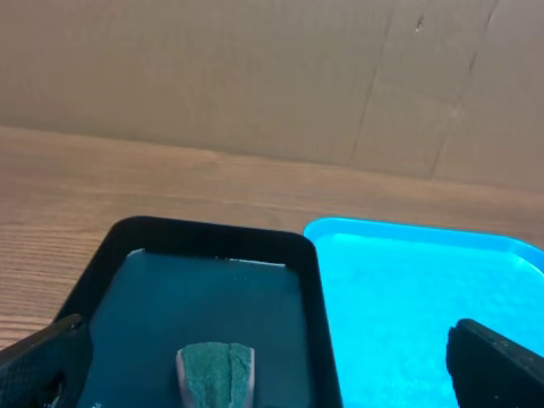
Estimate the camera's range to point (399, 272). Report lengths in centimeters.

approx. 39.1 centimeters

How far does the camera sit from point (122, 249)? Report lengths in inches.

approx. 13.5 inches

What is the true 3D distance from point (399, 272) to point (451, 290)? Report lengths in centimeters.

approx. 5.4 centimeters

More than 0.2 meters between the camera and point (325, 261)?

yep

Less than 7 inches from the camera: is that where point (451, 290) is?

nope

